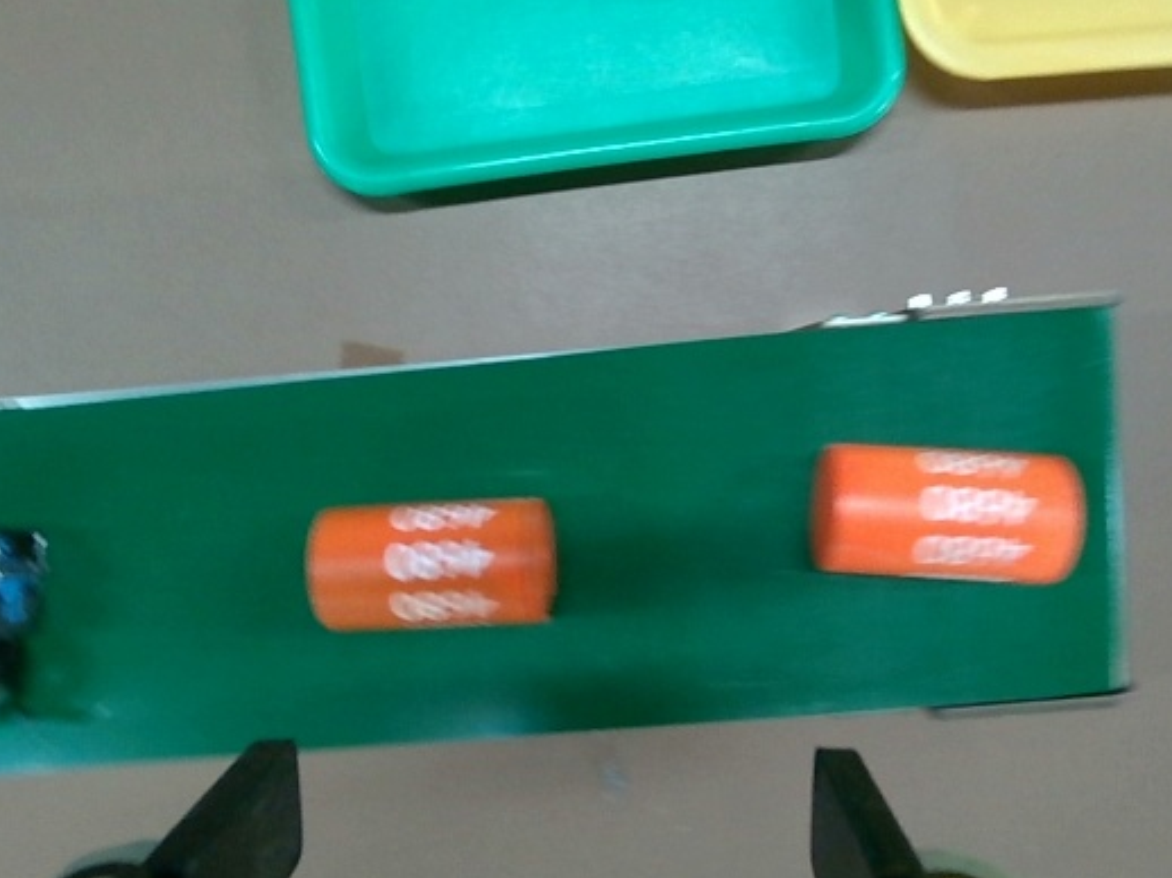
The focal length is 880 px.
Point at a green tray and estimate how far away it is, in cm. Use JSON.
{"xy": [179, 641], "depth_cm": 34.5}
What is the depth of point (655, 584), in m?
0.338
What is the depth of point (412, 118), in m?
0.391
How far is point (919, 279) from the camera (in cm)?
39.2
